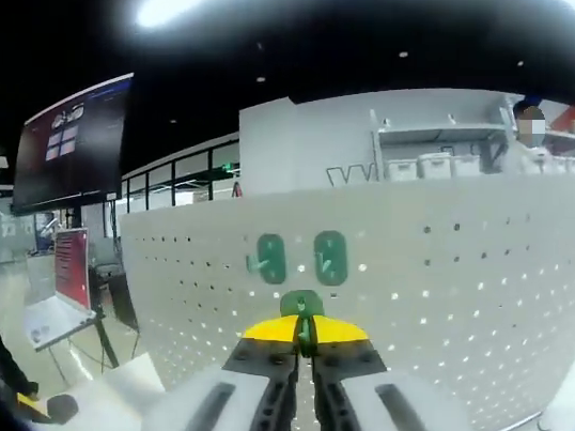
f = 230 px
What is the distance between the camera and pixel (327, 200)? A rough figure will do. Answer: about 0.17 m
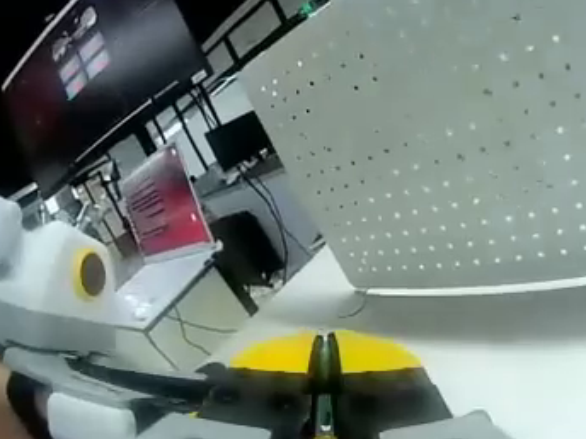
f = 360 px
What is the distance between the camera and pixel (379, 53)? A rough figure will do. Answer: about 0.31 m
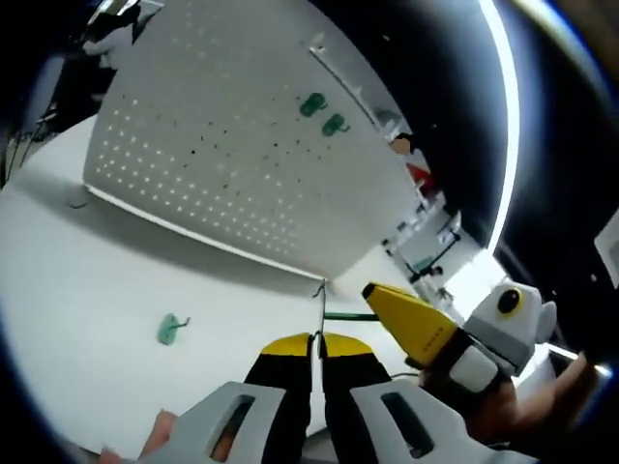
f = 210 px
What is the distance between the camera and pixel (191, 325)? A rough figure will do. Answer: about 0.23 m
